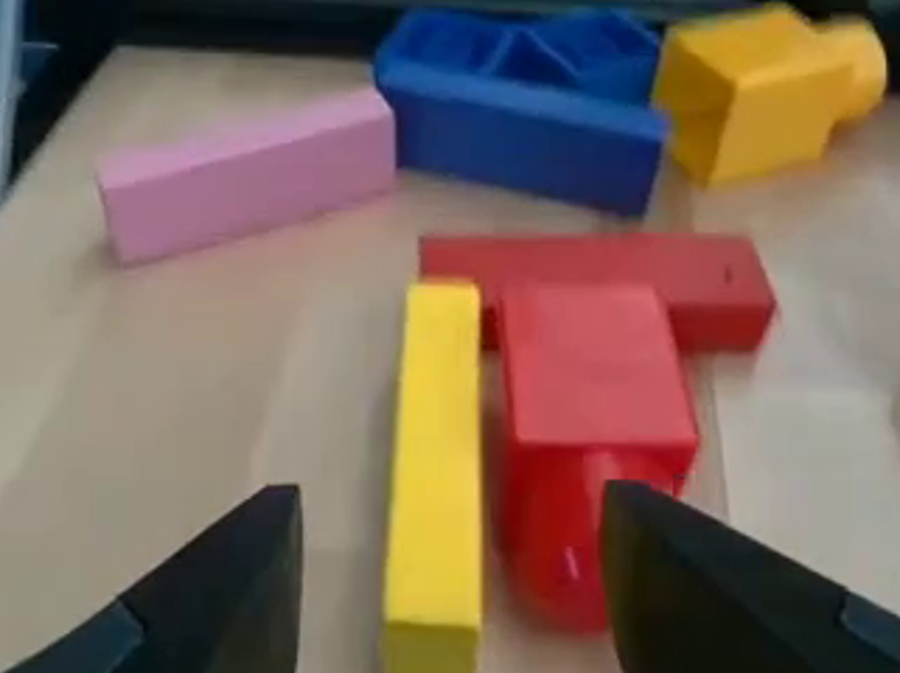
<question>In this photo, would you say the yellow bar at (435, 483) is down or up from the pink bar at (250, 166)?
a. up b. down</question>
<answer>b.</answer>
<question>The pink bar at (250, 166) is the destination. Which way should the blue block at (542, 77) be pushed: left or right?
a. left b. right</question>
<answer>a.</answer>
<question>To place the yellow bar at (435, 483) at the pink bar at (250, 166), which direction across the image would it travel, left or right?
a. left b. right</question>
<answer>a.</answer>
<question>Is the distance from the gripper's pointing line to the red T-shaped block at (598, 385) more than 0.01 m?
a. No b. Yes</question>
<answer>b.</answer>
